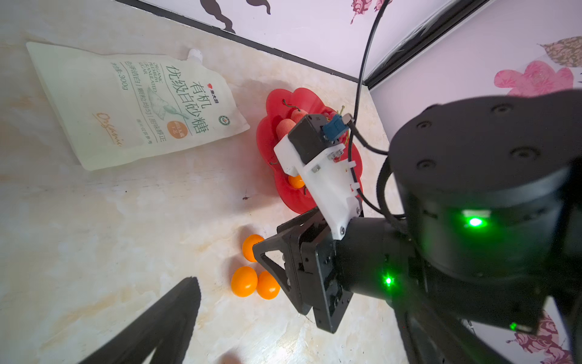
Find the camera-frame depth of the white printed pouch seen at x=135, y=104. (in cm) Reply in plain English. 24.5 centimeters.
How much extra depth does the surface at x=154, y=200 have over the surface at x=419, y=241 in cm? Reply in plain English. My estimate is 13.1 centimeters.
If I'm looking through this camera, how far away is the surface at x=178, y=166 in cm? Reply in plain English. It's about 26.5 centimeters away.
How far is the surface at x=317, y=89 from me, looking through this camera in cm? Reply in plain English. It's about 52.7 centimeters away.
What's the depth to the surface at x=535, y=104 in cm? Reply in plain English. 8.2 centimeters, roughly.
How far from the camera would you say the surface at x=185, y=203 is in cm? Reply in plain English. It's 25.7 centimeters away.
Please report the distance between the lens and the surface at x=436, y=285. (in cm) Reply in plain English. Somewhere near 12.1 centimeters.
